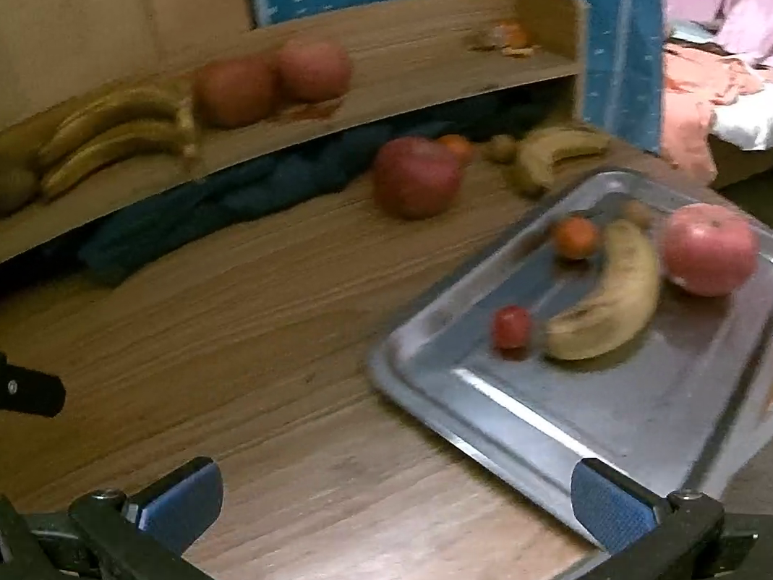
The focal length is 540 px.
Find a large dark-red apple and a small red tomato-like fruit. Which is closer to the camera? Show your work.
Large dark-red apple: at (416, 176), depth ≈ 38.6 cm
Small red tomato-like fruit: at (511, 328), depth ≈ 30.3 cm
Comparison: 30.3 < 38.6
Closer to the camera: small red tomato-like fruit
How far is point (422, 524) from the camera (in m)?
0.242
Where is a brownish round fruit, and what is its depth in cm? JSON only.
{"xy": [637, 211], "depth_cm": 36.4}
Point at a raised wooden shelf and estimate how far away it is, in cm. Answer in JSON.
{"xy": [406, 50], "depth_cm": 50.9}
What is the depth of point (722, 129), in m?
1.216
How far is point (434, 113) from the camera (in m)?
0.480
